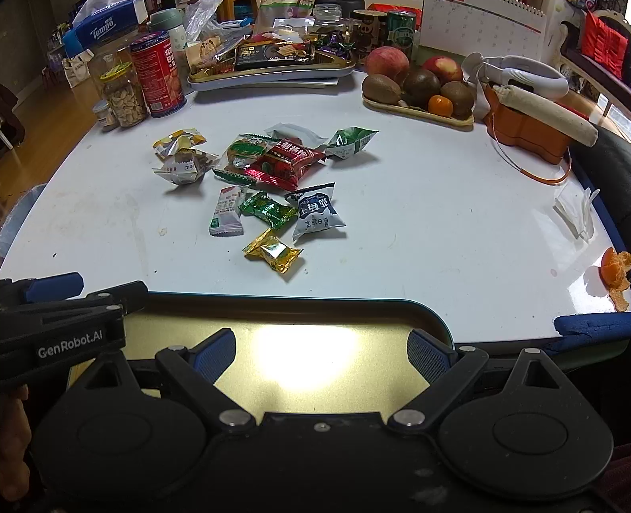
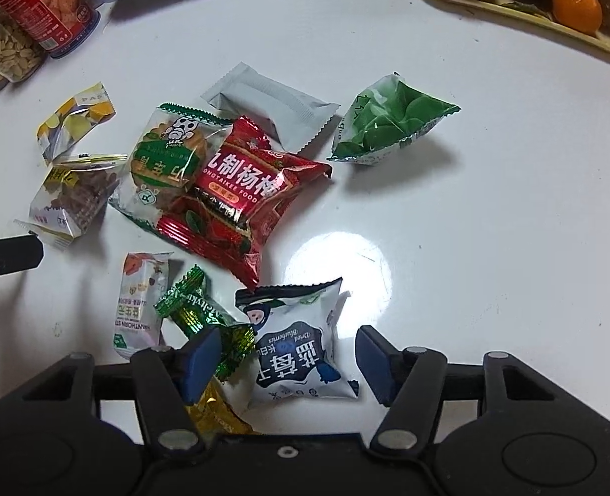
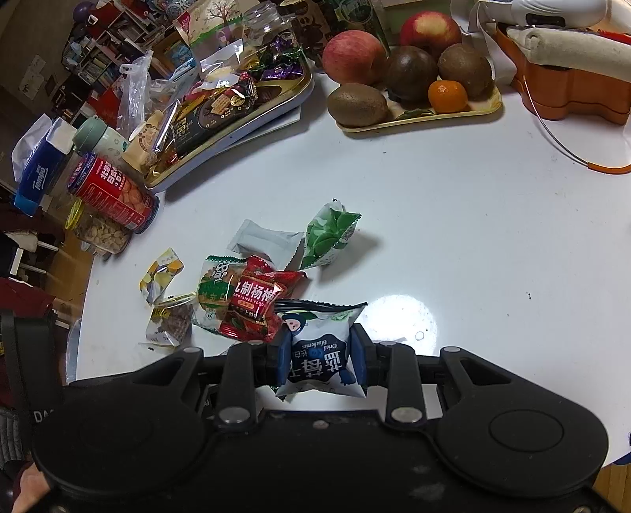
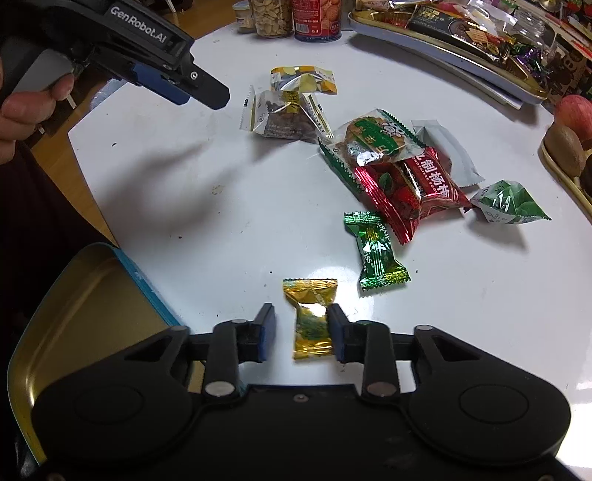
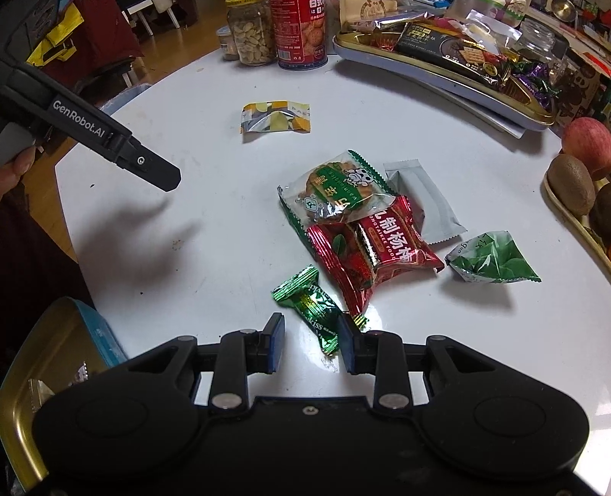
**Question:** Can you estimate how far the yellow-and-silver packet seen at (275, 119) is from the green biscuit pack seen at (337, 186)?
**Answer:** 121 millimetres

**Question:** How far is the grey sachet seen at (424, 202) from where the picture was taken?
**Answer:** Roughly 196 millimetres from the viewpoint.

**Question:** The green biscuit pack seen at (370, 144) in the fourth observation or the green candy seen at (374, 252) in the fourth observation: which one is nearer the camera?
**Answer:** Should be the green candy.

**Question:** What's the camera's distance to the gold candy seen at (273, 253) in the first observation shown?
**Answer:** It's about 261 millimetres away.

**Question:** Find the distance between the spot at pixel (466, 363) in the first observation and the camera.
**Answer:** About 76 millimetres.

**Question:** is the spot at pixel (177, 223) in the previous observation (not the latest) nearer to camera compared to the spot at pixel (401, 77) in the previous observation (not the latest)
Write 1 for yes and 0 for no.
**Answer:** 1

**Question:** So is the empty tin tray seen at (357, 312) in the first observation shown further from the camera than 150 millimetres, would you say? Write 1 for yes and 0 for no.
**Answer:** 1

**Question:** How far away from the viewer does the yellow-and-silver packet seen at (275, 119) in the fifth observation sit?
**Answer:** Its depth is about 269 millimetres.

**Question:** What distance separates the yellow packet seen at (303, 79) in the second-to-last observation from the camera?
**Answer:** Around 266 millimetres.

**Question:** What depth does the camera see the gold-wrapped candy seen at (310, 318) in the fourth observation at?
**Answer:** 166 millimetres.

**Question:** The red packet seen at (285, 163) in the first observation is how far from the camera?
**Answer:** 301 millimetres or so.

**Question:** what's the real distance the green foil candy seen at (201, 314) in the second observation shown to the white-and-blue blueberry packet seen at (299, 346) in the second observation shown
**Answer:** 54 millimetres or so.

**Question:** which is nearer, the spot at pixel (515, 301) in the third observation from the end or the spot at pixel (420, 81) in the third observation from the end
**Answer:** It looks like the spot at pixel (515, 301) in the third observation from the end is nearer.

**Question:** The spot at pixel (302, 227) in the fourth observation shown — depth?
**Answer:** It's roughly 202 millimetres from the lens.

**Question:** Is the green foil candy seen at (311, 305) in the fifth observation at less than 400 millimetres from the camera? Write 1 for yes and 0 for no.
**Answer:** 1

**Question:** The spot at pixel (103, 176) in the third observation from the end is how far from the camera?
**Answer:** The spot at pixel (103, 176) in the third observation from the end sits about 338 millimetres away.

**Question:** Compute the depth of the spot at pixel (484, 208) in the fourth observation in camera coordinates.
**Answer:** Roughly 174 millimetres.

